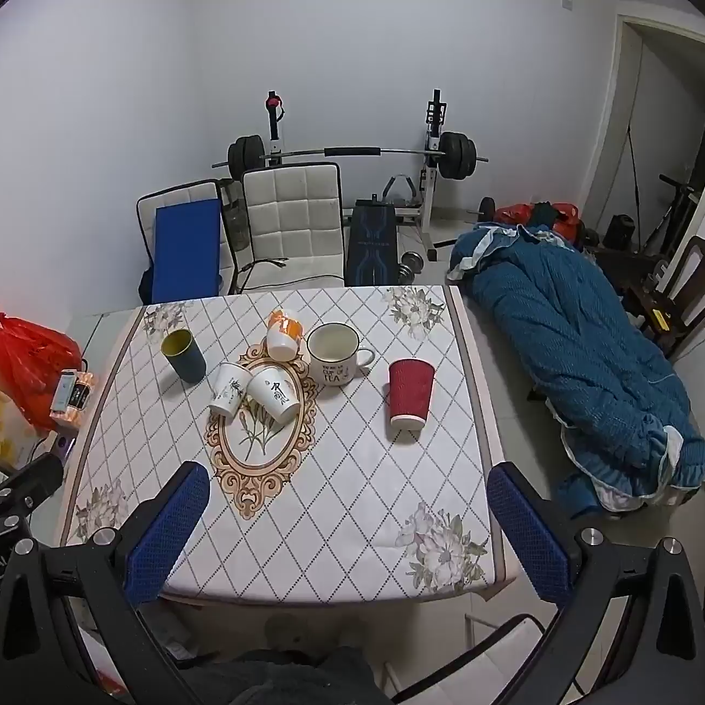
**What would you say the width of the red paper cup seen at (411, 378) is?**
~7.3 centimeters

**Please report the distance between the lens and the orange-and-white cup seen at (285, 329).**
~65.3 centimeters

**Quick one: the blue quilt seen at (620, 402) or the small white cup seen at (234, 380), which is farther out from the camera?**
the blue quilt

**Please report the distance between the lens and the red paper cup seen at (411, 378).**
~57.1 centimeters

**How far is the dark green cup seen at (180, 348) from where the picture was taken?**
~62.2 centimeters

